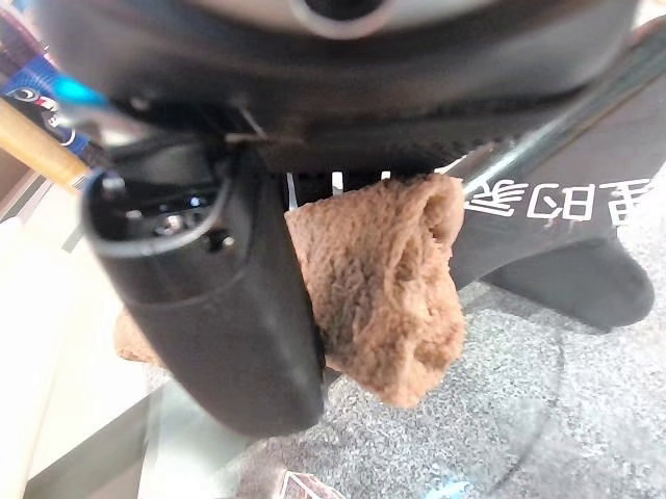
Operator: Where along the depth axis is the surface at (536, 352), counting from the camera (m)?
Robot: 0.438 metres.
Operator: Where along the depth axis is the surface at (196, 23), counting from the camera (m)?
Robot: 0.041 metres.
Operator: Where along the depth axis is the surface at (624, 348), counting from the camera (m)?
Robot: 0.400 metres.
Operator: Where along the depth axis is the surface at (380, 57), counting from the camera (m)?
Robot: 0.047 metres.
